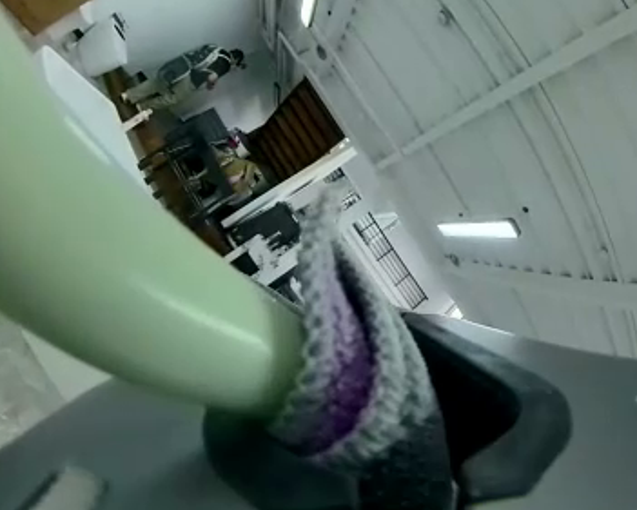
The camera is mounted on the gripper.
is point (289, 235) closer than 2m to the camera
(Y/N) -> N
Is point (421, 86) located more distant from the camera compared to point (282, 175)? (Y/N) -> N
I need to know if point (489, 156) is closer than 3.3m to the camera. (Y/N) -> Y
